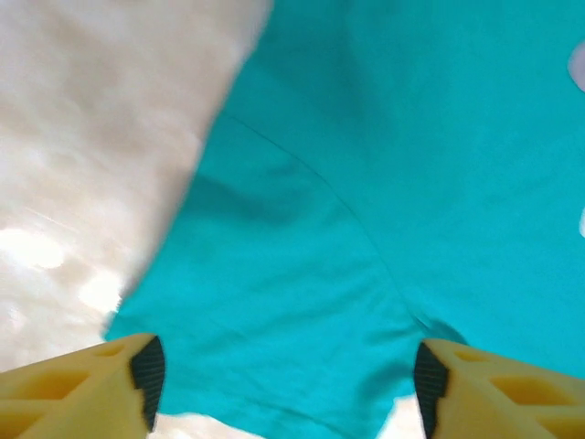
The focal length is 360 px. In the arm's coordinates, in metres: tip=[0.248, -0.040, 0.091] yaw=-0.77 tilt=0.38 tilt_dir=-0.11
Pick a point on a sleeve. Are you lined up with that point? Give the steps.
Sleeve: at (275, 311)
Going straight down, the gripper lands at: (237, 259)
Gap right in the picture ≈ 0.018 m
Gap up in the picture ≈ -0.029 m
Picture right, in the arm's axes = (cos(yaw), sin(yaw)) = (cos(-0.77), sin(-0.77)) = (0.718, -0.696)
Picture up, in the arm's axes = (-sin(yaw), cos(yaw)) = (0.696, 0.718)
Move = gap right · picture right + gap up · picture up = 0.018 · (0.718, -0.696) + (-0.029) · (0.696, 0.718) = (-0.007, -0.033) m
New position = tip + move = (0.248, -0.040) + (-0.007, -0.033) = (0.241, -0.073) m
Distance to move = √((-0.007)² + (-0.033)²) = 0.034 m
Lined up (within 0.02 m)? 0.034 ≥ 0.02, so no
